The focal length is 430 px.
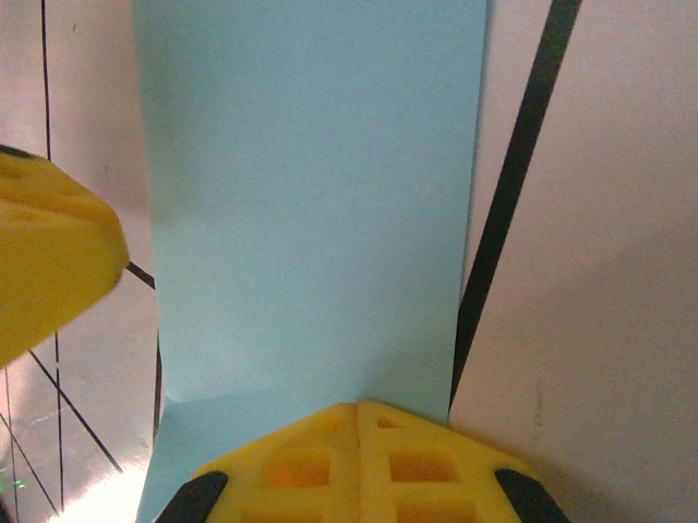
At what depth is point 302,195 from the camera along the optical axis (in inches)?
3.75

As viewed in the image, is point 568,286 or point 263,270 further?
point 263,270

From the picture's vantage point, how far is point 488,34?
6.6 centimetres

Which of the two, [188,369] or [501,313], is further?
[188,369]

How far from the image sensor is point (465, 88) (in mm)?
69

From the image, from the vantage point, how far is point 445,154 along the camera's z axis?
0.073 m

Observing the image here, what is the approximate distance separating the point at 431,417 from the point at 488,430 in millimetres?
11

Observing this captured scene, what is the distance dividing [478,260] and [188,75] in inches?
3.67

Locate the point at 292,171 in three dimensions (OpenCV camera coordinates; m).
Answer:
(-0.012, -0.021, 0.096)

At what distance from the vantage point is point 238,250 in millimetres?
113

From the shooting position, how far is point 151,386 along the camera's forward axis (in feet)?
0.518

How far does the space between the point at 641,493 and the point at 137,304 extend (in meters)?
0.152

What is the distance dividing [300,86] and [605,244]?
66mm

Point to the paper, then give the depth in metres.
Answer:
(311,195), 0.094 metres

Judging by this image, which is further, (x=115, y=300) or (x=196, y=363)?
(x=115, y=300)

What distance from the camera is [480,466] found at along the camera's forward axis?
0.063 m

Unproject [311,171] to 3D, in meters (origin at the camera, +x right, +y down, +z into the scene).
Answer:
(-0.008, -0.020, 0.093)

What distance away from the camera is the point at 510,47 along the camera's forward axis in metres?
0.064
